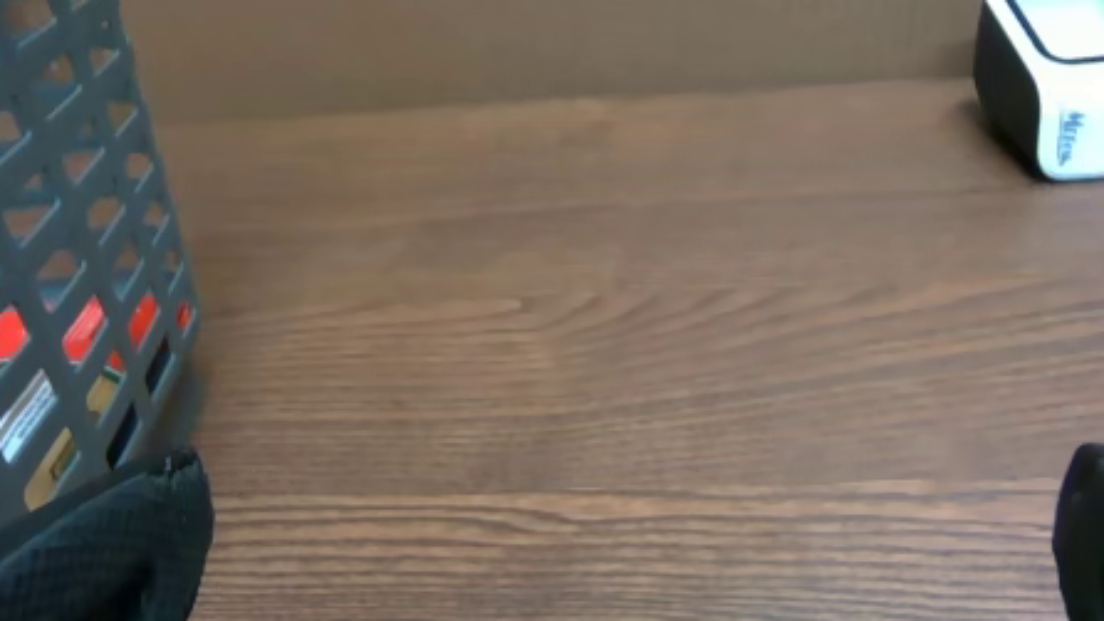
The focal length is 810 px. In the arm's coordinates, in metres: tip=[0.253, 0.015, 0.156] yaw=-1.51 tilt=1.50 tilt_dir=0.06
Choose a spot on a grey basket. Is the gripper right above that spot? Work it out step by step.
Grey basket: at (8, 278)
Spot straight below the gripper: below the picture
Gap right in the picture ≈ -0.163 m
Gap up in the picture ≈ 0.106 m
Picture right, in the arm's axes = (cos(yaw), sin(yaw)) = (cos(-1.51), sin(-1.51)) = (0.061, -0.998)
Picture up, in the arm's axes = (-sin(yaw), cos(yaw)) = (0.998, 0.061)
Move = gap right · picture right + gap up · picture up = -0.163 · (0.061, -0.998) + 0.106 · (0.998, 0.061) = (0.096, 0.169) m
Target = tip + move = (0.253, 0.015) + (0.096, 0.169) = (0.349, 0.184) m
Distance to move = √(0.096² + 0.169²) = 0.194 m
Lined up (within 0.02 m)? 0.194 ≥ 0.02, so no
